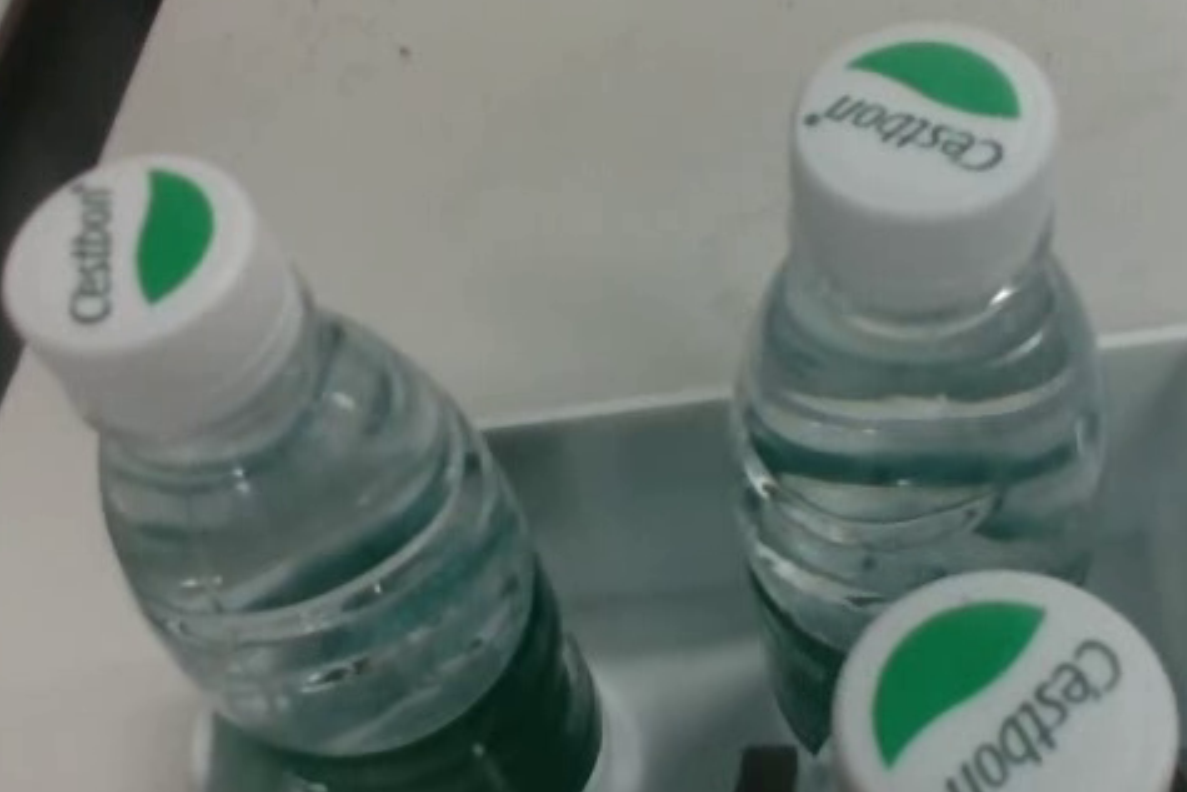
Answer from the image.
If one arm comes in from the left edge of the photo and another from the right, which arm is nearer to the bottle at [918, 440], left or right? right
A point one quarter of the way from the white cap at [148, 283] toward the bottle at [918, 440] lies on which side of the white cap at [148, 283], right or left? right
